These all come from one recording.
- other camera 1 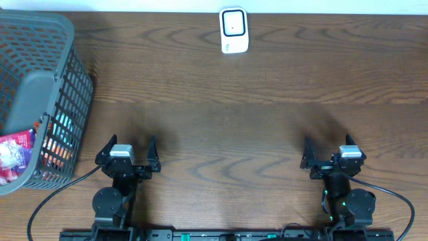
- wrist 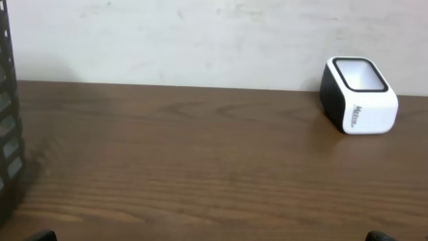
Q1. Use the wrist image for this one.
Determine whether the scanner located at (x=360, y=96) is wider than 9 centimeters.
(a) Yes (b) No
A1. (a) Yes

